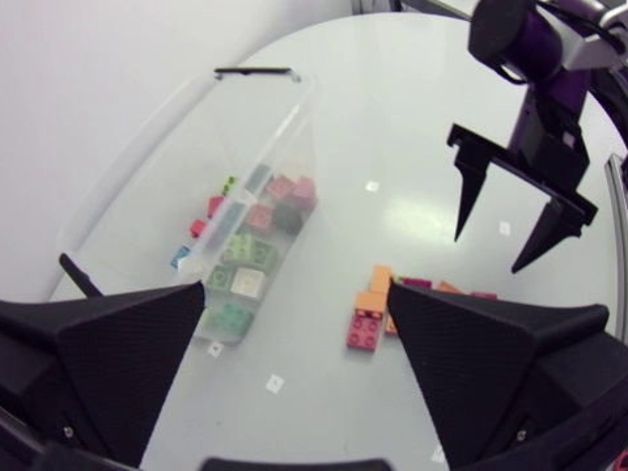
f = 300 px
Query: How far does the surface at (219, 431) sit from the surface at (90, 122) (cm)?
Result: 55.1 cm
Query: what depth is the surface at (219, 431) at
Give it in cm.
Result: 27.3 cm
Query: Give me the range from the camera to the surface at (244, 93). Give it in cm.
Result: 31.7 cm
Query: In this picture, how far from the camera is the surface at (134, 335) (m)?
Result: 0.058 m
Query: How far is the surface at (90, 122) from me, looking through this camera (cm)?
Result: 41.0 cm
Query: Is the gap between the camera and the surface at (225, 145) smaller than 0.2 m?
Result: no
